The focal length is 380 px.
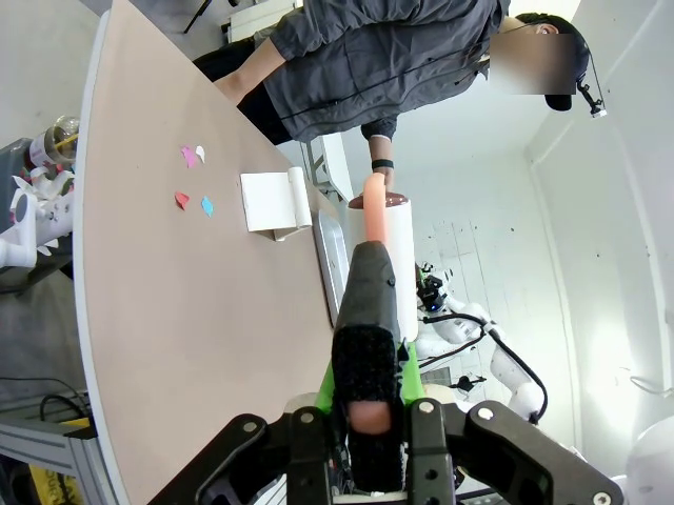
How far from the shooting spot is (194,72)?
493 mm

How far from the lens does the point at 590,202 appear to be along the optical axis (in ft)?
8.856

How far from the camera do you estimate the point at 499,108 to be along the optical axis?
10.410 feet

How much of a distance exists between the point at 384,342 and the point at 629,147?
273.7 cm

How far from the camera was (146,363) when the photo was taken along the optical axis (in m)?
0.314

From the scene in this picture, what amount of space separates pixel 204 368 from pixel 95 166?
9.82 inches

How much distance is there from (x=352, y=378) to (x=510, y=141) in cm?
424.7

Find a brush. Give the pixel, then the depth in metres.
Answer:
(371, 300), 0.117 metres

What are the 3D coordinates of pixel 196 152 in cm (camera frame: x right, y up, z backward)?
(-20.4, 16.5, -47.8)

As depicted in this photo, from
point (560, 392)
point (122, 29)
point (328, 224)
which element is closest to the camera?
point (122, 29)

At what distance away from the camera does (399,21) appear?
0.691 m

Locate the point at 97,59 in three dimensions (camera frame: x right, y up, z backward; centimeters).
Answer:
(-25.2, 21.6, -28.5)

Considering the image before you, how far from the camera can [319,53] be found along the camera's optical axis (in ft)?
2.413

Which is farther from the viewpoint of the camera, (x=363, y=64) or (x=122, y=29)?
(x=363, y=64)

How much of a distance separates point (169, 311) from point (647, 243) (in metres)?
2.699

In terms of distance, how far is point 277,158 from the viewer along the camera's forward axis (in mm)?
843

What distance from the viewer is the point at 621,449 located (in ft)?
7.844

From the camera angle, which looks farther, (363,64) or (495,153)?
(495,153)
